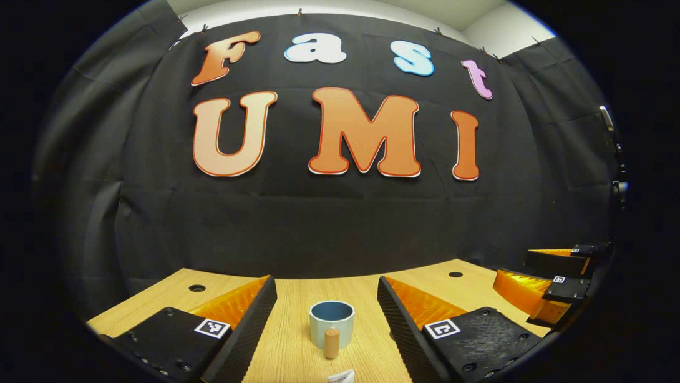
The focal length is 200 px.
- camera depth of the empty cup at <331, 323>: 0.247 meters
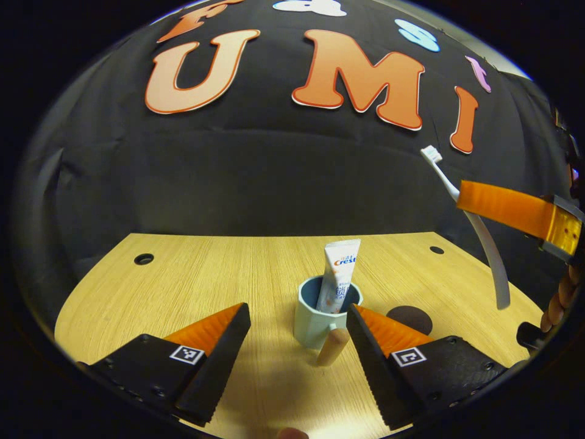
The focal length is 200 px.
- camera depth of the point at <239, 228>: 0.529 meters
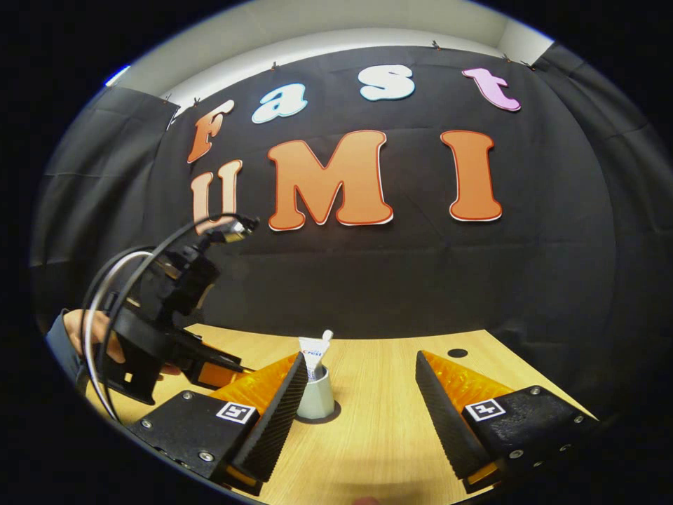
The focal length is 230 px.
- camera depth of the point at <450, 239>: 0.504 meters
